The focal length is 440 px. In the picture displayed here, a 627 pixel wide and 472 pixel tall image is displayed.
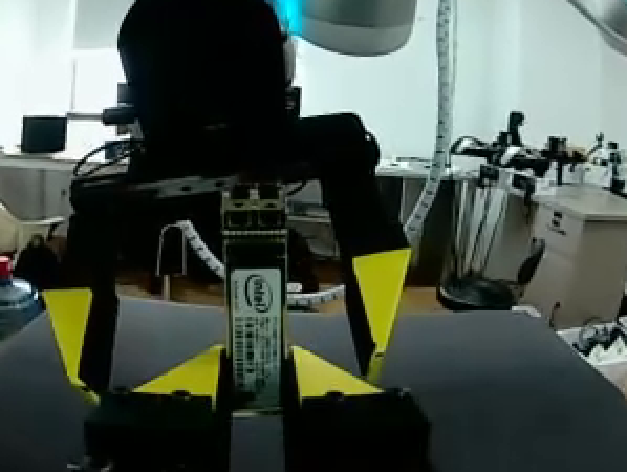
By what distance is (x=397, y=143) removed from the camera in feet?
9.417

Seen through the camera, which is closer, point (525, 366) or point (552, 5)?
point (525, 366)

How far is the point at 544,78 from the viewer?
8.686 ft

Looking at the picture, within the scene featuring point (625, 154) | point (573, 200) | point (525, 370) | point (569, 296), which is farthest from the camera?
point (625, 154)

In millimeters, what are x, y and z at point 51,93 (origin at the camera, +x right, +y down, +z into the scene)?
(-1863, -993, 2630)

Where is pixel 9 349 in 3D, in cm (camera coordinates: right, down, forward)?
(-32.1, 13.4, 38.5)

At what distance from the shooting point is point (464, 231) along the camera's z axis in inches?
99.65

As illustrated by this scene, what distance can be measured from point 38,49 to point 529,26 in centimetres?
351.6

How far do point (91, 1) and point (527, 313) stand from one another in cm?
317.1

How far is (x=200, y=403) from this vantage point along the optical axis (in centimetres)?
8.3

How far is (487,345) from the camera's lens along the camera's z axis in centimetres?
52.6

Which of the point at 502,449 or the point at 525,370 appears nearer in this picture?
the point at 502,449

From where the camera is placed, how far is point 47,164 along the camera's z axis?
6.891ft

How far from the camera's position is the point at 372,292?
0.142 m

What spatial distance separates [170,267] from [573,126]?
280.2cm

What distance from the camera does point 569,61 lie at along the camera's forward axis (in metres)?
2.618

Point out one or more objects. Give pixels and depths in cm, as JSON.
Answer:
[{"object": "green label", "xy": [256, 311], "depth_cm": 10.7}]

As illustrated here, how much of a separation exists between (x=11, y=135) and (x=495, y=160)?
2980 millimetres
